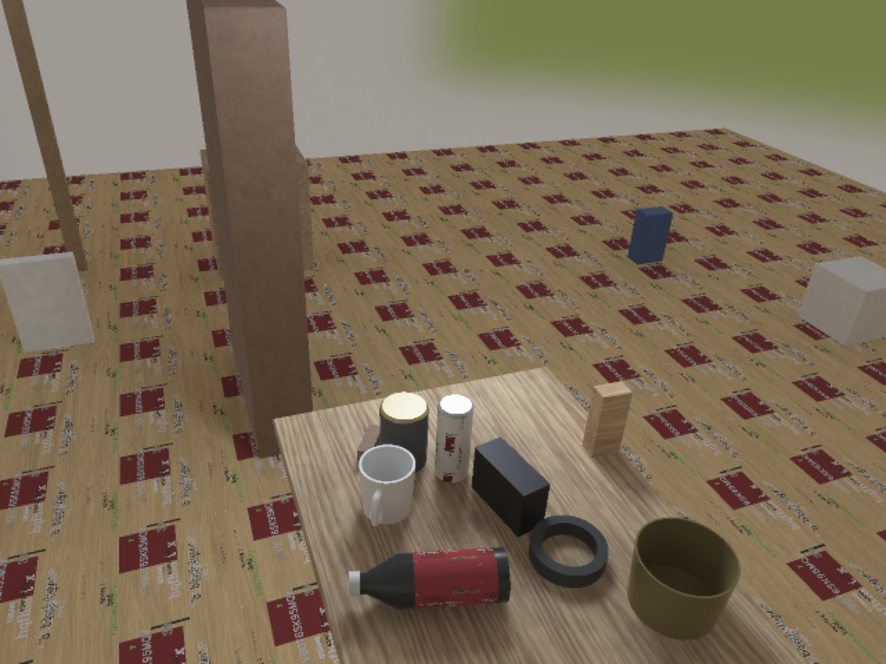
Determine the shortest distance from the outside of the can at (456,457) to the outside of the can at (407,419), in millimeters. 16
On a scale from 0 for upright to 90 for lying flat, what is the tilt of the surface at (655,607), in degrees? 4
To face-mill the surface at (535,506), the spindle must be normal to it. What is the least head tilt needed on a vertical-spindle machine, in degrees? 90
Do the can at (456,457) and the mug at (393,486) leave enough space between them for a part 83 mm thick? no
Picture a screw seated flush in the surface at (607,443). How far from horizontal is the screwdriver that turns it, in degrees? 0
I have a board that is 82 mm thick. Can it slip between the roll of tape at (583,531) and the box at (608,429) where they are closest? yes
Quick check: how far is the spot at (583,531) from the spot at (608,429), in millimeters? 194
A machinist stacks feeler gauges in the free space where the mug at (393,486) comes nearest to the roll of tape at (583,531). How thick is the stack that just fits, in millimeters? 175
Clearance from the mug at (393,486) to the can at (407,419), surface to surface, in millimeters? 24
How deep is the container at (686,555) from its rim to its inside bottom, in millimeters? 84
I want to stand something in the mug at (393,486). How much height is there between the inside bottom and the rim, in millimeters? 76
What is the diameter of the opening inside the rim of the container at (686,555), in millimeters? 120
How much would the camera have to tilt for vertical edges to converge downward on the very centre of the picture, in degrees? 58
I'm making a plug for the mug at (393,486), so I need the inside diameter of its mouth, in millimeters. 72
